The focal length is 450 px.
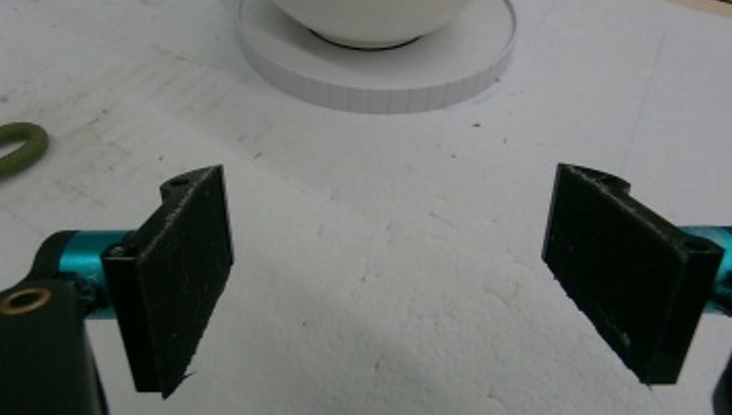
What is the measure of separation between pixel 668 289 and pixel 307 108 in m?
0.182

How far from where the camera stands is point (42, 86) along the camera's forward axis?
230 mm

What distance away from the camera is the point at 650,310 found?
80 mm

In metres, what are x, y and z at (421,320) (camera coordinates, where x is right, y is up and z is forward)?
(0.019, -0.039, 0.156)

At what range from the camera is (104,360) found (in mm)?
140

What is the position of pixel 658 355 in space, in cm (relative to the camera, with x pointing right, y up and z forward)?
(5.1, -2.6, 8.0)

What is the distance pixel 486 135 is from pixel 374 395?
0.135 meters

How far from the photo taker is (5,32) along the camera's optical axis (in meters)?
0.262

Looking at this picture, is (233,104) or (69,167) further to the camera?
(233,104)

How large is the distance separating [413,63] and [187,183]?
0.164m

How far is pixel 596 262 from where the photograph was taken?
9.5cm

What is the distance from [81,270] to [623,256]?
0.100 meters

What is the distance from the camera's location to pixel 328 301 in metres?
0.159

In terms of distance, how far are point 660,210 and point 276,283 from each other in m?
0.162

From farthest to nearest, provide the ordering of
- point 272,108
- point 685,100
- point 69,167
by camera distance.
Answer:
point 685,100
point 272,108
point 69,167

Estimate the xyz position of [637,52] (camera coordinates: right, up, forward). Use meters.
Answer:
(0.162, 0.092, 0.276)

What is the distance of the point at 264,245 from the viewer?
0.567 feet

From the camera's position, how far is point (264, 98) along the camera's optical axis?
0.231 metres

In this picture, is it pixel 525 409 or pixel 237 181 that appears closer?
pixel 525 409

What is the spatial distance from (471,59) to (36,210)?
0.215 metres

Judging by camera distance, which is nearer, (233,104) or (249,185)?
(249,185)

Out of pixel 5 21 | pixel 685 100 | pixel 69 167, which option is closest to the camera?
pixel 69 167

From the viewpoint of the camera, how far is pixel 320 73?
0.735ft
